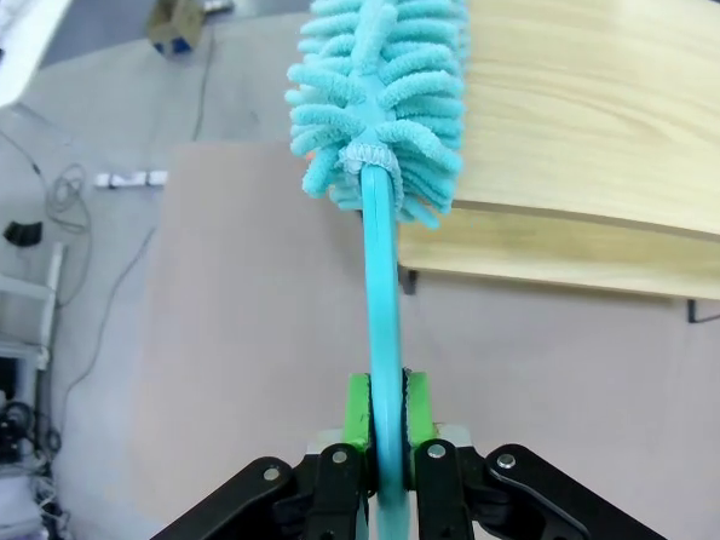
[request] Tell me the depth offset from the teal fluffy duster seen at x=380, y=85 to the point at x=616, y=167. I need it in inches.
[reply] 2.5 inches
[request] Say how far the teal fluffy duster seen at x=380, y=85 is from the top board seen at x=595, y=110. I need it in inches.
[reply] 5.8 inches
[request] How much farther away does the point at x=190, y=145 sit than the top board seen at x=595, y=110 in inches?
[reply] 17.5 inches
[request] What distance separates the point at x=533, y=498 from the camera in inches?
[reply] 3.6 inches
